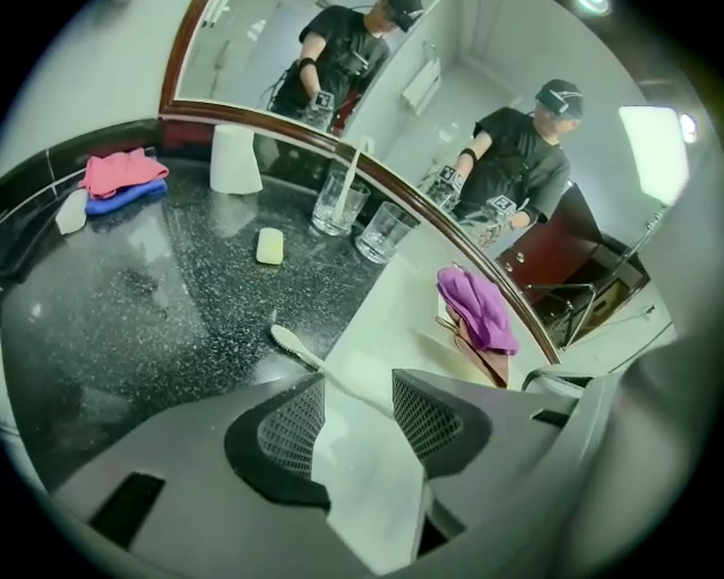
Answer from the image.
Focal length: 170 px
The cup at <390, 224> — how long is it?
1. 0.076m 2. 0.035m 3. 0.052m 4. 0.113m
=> 4
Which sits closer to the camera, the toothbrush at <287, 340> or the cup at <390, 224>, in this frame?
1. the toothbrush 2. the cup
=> 1
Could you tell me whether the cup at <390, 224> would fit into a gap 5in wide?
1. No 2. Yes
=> 2
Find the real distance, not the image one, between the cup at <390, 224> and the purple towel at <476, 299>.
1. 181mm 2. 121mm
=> 1
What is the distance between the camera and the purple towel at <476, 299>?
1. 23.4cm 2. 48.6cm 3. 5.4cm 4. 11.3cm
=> 1
